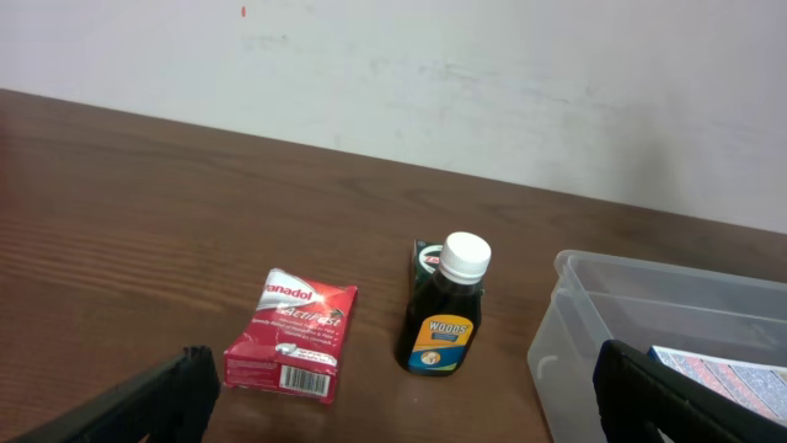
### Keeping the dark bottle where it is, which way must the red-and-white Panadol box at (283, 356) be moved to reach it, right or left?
right

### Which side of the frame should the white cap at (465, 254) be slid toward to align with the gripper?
left

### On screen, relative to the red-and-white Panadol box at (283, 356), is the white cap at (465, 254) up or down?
up

